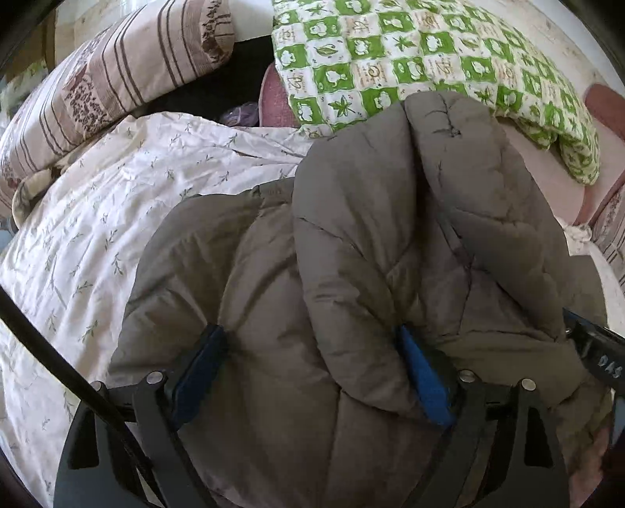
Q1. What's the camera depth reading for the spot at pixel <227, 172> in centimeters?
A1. Around 27.9 centimetres.

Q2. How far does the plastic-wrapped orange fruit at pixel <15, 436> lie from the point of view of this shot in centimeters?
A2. I don't see a plastic-wrapped orange fruit.

